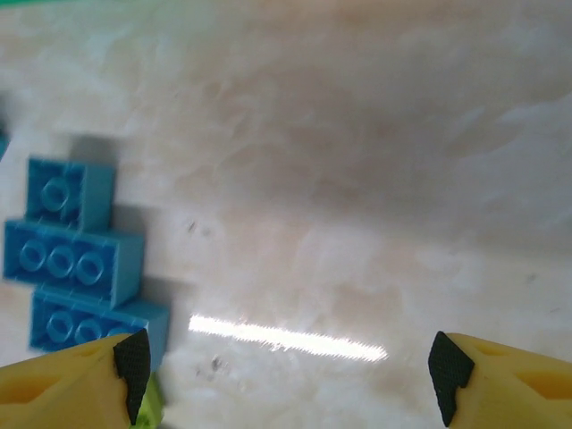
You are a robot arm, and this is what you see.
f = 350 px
Which gripper side, right or left, should face the lime green long brick at (155,404) for a sideways push, as the camera sees it?
Left.
In top-left-origin pixel coordinates, would checking whether the y of the lime green long brick at (155,404) exceeds the y of the blue brick at (90,267) return true?
Yes.
Which border of the image, left or right, is farther from the blue brick at (90,267)?
Right.
When packing items in order from the camera's right side to its left side, would the gripper be packed before the lime green long brick at (155,404)?
Yes.
